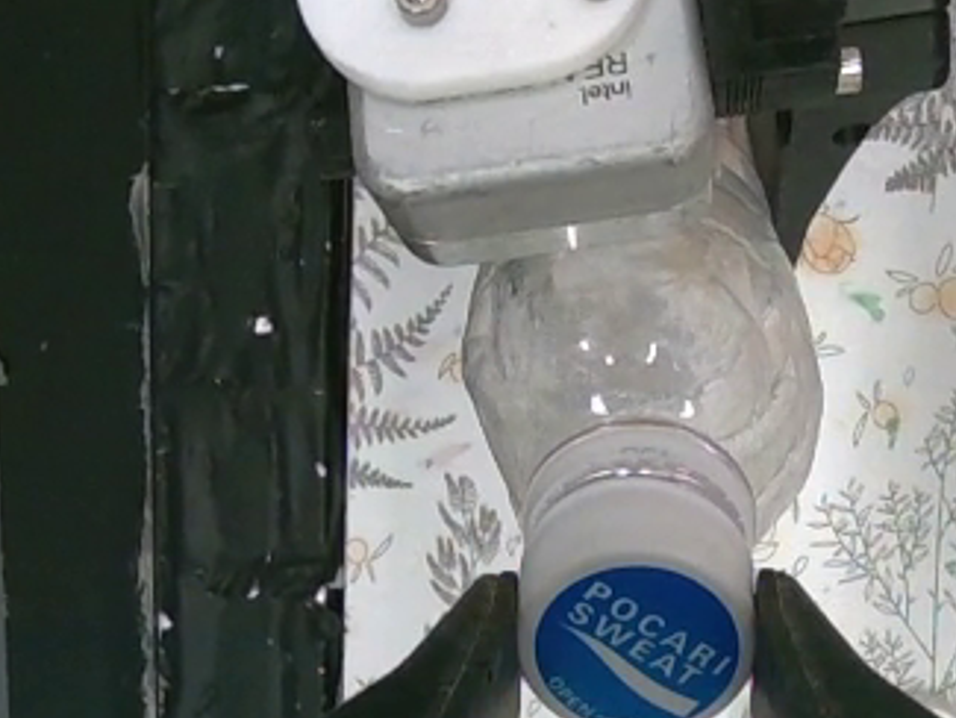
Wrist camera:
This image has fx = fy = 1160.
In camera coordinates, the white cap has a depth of 13.9 centimeters.
